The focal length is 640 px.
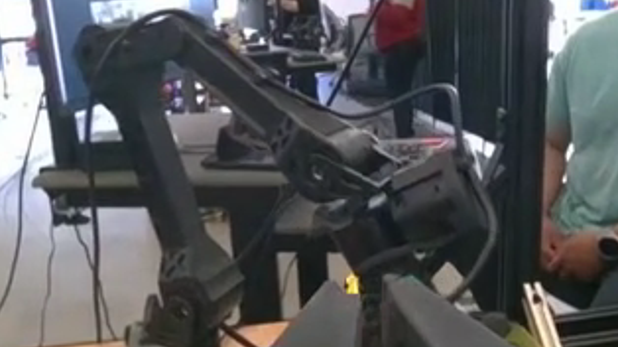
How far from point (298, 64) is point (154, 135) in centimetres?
281.4

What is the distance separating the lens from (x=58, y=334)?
2498mm

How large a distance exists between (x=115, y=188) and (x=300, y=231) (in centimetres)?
31.6

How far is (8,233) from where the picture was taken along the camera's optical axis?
366.5 cm

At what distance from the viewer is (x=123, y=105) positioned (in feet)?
2.051

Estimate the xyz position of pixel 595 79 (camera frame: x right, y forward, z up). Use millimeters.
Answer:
(550, 1224, 179)

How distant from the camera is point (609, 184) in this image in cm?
121.0

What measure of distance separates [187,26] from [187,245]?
220mm

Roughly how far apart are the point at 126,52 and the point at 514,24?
1.228 ft

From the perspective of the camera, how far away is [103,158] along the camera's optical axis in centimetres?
110.4

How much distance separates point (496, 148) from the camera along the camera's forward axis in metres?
0.679

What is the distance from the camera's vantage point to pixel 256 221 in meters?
1.017

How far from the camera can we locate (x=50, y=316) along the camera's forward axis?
2626mm

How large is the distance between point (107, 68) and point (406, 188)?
1.008ft

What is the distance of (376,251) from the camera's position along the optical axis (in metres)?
0.543

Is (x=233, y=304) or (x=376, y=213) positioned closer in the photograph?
(x=376, y=213)

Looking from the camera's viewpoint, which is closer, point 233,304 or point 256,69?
point 256,69

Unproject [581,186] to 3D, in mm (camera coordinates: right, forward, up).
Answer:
(543, 1270, -26)

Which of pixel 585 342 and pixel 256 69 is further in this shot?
pixel 585 342

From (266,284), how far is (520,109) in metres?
0.540

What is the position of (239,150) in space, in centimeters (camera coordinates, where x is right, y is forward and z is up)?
(-12.3, 112.2, 3.9)
